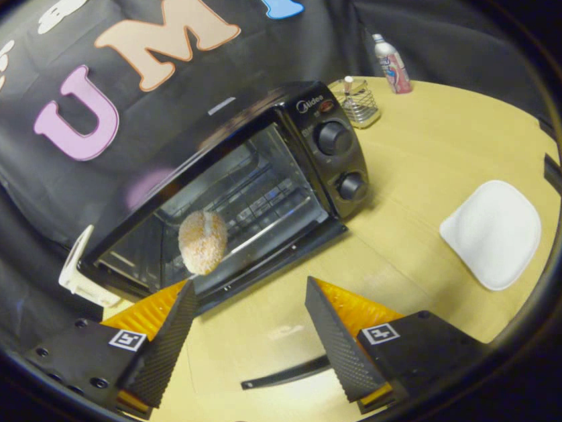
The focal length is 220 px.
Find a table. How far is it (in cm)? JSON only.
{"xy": [420, 149], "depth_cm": 27.6}
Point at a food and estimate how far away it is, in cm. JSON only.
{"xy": [203, 241], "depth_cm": 21.4}
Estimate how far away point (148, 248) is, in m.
0.281
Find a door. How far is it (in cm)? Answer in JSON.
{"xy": [279, 257], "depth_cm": 24.3}
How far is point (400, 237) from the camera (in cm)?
20.7
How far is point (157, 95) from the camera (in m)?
0.518
